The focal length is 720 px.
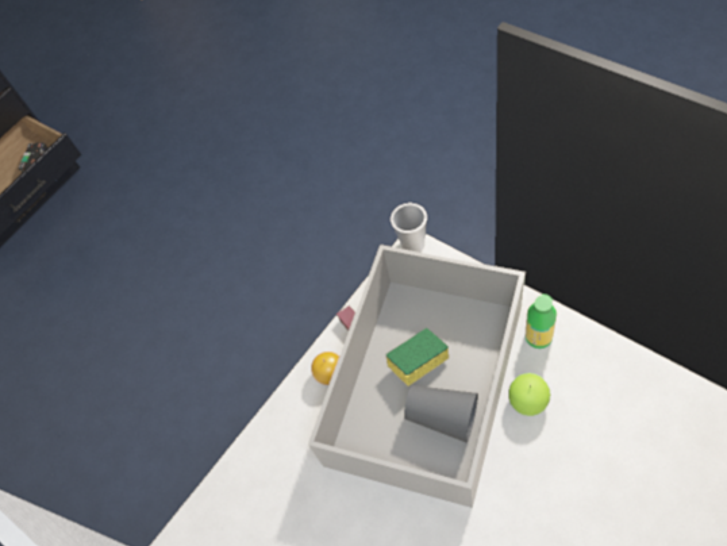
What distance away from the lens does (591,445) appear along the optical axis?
1.159 m

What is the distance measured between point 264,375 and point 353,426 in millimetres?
1093

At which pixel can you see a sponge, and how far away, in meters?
(416, 356), 1.233 meters

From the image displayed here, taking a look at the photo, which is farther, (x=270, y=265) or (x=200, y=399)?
(x=270, y=265)

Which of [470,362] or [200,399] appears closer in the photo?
[470,362]

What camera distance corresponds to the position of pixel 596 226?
5.421 feet

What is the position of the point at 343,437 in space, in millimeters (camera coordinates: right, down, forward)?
(-34, 283, 1229)

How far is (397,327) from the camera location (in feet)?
4.343

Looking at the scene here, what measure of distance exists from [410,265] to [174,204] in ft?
5.381

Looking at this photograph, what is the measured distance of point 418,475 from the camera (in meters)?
1.061

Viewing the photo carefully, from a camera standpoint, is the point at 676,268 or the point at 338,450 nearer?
the point at 338,450

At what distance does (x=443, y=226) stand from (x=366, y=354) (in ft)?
4.087

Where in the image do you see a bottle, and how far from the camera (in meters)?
(541, 322), 1.184 meters

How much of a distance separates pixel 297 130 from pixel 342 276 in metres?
0.710

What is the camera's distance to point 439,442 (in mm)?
1198

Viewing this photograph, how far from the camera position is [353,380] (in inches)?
49.60

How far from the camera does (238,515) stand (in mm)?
1190

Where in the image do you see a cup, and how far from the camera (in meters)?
(410, 222), 1.395 meters

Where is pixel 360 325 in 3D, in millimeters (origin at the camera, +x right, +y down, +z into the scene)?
(-6, 90, 1233)

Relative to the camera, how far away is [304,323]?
236.2 centimetres
